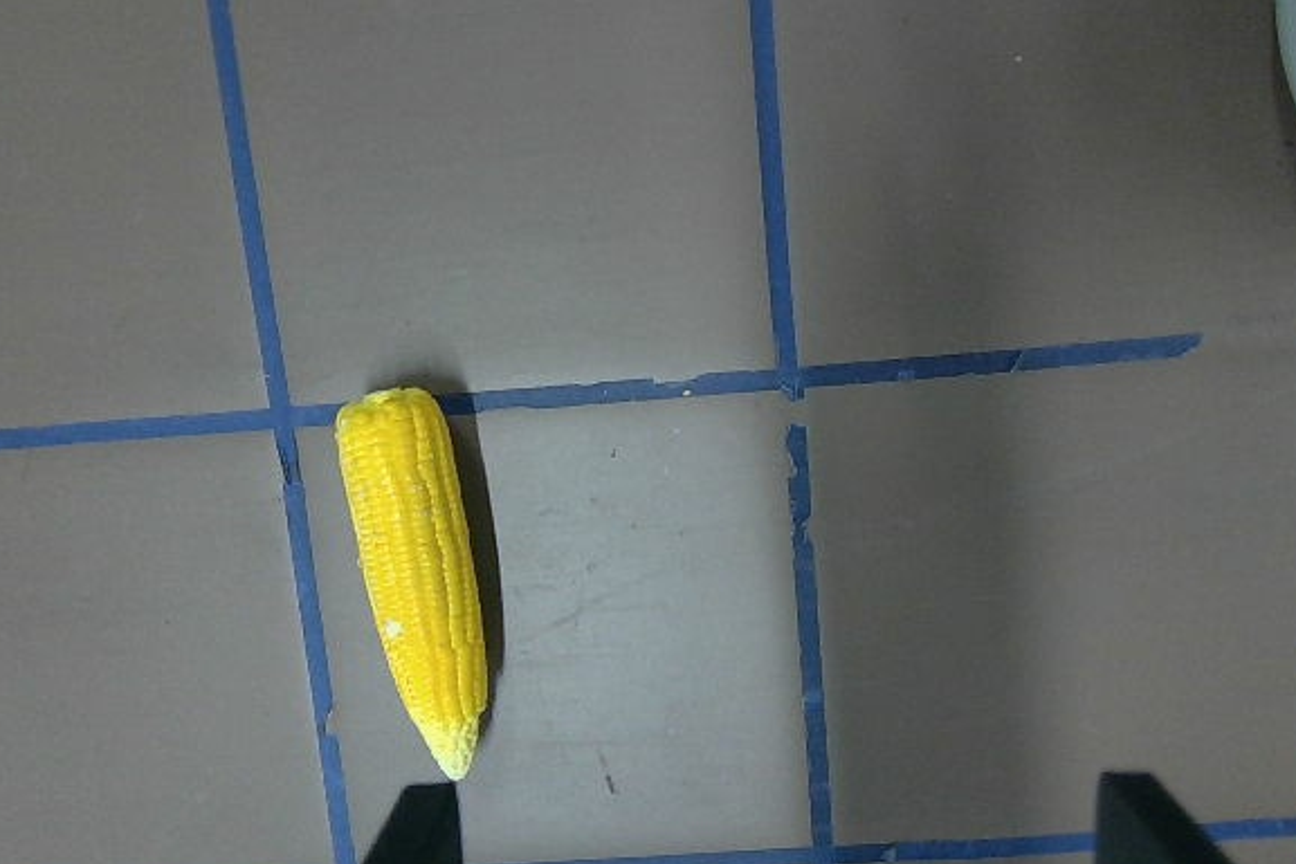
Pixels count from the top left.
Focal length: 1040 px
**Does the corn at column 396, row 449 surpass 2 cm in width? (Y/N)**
Y

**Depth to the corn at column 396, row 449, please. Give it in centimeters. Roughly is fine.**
around 46 cm

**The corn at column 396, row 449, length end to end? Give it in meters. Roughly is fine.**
around 0.19 m

